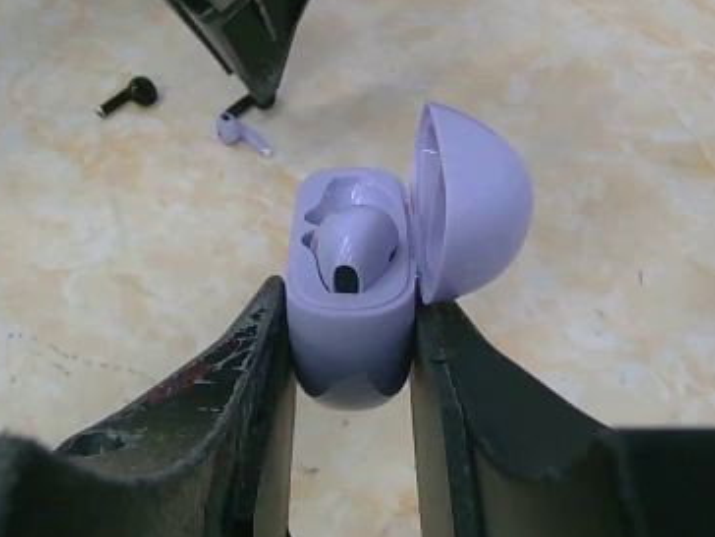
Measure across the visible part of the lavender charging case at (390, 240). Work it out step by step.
Physical size: about 4.7 cm
Endpoints: (293, 351), (488, 130)
Size in the image = sqrt((488 - 293)^2 + (351 - 130)^2) = 295 px
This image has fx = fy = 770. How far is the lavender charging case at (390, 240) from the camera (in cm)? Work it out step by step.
Depth = focal length * physical size / size in the image = 770 * 4.7 / 295 = 12.3 cm
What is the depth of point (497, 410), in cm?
8.5
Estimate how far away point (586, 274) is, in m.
0.359
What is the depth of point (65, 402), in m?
0.306
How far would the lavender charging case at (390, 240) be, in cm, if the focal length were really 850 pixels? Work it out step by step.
Depth = focal length * physical size / size in the image = 850 * 4.7 / 295 = 13.5 cm
